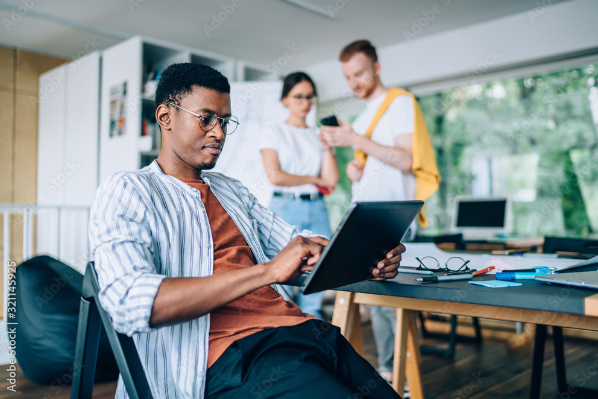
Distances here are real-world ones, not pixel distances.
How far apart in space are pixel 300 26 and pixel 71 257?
300cm

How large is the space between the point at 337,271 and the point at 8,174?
16.4 ft

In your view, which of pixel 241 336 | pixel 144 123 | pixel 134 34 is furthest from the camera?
pixel 134 34

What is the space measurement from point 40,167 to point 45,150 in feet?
0.72

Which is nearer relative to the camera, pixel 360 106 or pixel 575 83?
pixel 575 83

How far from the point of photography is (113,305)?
2.87ft

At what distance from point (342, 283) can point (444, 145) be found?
4.41 m

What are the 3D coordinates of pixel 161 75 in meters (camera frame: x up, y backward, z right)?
(0.33, -1.28, -0.37)

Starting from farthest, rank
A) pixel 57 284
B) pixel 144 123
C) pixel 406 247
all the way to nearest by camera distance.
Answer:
pixel 144 123
pixel 57 284
pixel 406 247

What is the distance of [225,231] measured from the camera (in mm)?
1204

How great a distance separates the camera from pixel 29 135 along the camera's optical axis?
16.5 ft

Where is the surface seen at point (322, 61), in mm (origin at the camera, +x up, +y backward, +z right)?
(1579, -5446, 273)

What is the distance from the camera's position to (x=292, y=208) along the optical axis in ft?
8.50

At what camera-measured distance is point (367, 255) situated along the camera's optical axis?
1.05 meters

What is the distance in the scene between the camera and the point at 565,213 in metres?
4.49

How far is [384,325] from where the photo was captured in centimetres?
225

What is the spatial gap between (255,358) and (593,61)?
4150mm

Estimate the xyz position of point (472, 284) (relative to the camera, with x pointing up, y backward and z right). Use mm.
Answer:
(-187, -1042, 380)

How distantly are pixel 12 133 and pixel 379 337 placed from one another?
14.7 ft

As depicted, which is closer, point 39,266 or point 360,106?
point 39,266

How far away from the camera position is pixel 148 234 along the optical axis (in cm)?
98

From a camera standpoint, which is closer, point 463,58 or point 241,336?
point 241,336

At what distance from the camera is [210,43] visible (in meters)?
4.82
